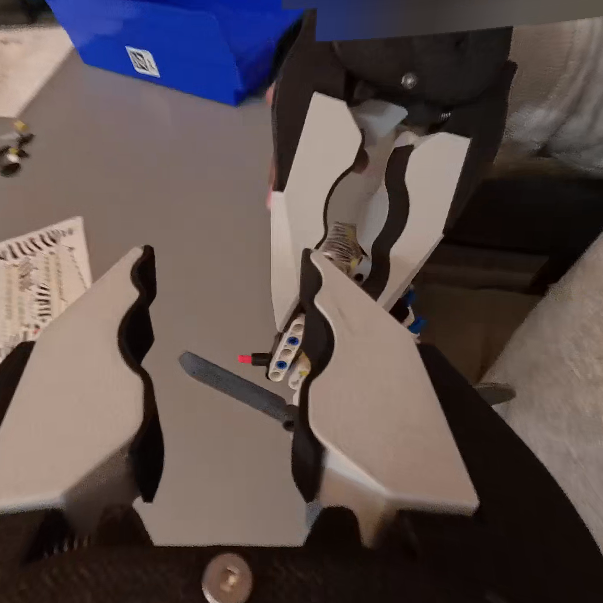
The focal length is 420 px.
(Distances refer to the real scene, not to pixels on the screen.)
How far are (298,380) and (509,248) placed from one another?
12.48 inches

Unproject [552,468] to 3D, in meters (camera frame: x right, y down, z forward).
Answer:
(0.125, 0.087, 0.246)

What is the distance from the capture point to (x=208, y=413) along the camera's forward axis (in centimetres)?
28.4

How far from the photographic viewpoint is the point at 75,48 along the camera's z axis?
559 millimetres

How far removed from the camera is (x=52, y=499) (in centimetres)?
5.7

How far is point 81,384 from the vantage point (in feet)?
0.249

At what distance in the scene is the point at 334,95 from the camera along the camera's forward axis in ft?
0.555

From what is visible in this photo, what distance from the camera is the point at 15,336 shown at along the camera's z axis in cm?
31.3

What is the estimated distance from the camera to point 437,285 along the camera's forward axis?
0.451 metres

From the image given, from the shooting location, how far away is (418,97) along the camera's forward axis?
177 mm

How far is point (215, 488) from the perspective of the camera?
259 millimetres

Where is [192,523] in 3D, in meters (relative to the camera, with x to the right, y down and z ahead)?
(-0.068, 0.134, 0.248)

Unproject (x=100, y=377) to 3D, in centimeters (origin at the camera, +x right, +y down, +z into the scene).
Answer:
(-4.0, 1.5, 7.8)
